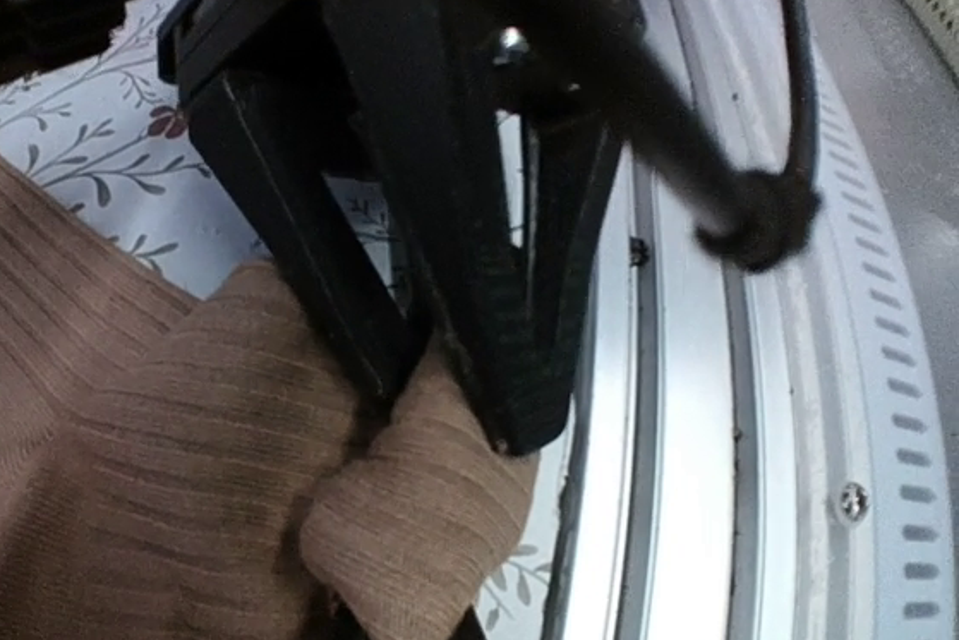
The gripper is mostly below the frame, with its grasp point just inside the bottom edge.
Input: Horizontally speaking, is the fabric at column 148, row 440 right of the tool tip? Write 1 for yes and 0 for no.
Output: 0
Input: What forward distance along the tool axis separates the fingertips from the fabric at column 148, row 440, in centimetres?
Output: 2.0
